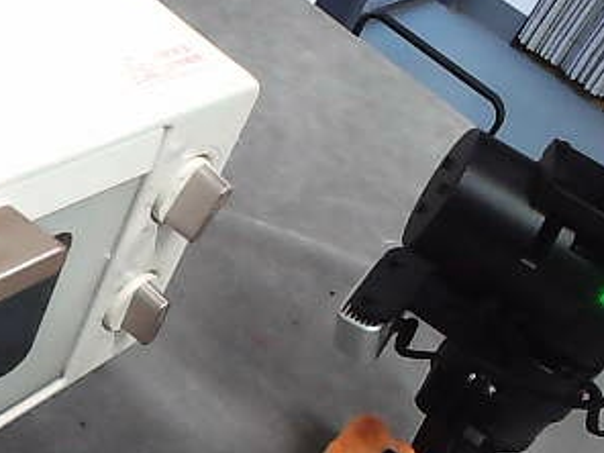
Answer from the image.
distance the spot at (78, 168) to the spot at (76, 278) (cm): 8.2
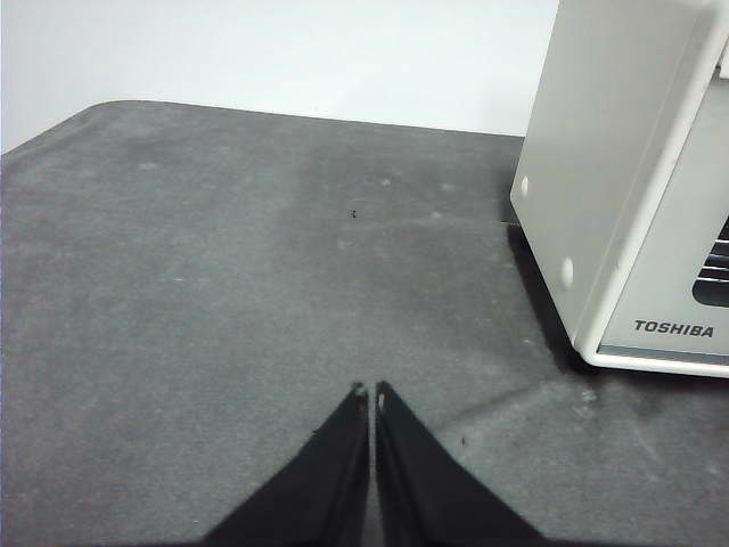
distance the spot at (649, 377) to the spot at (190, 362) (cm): 26.8
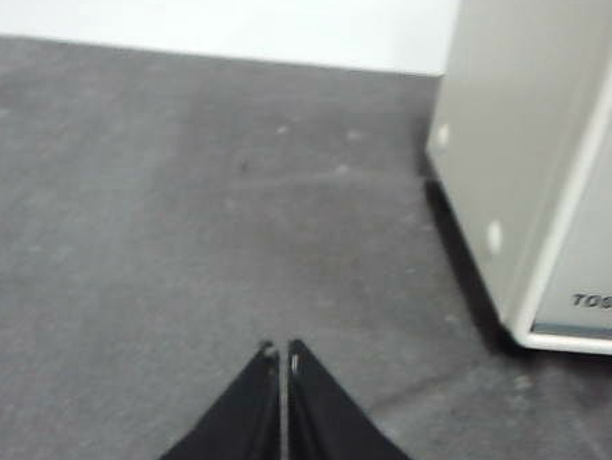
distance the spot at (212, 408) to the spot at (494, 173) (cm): 25.5
